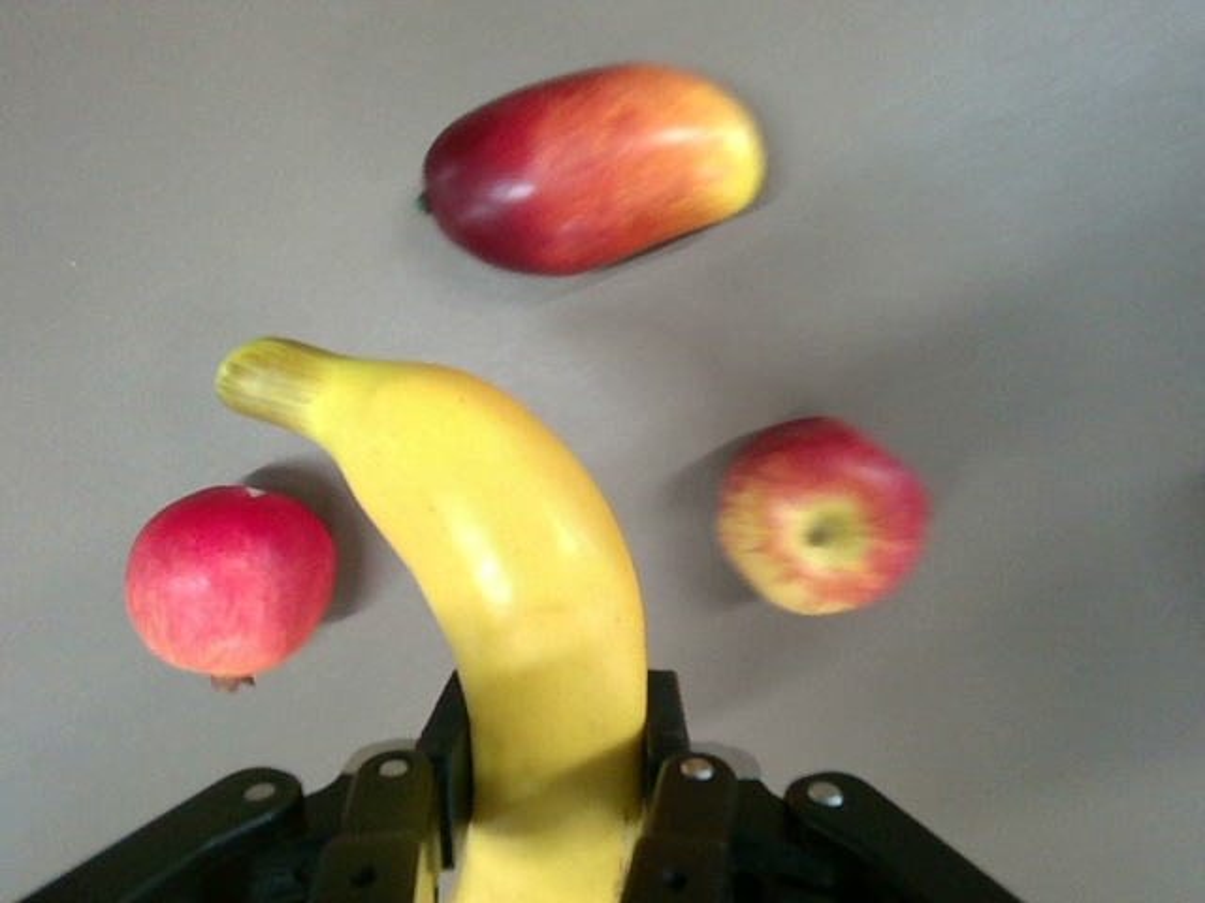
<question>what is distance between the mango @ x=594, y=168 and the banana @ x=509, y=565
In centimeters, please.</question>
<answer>About 16.5 cm</answer>
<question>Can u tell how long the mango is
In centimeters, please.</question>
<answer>About 12.3 cm</answer>
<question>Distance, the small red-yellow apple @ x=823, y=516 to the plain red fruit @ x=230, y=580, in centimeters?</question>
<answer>About 22.0 cm</answer>
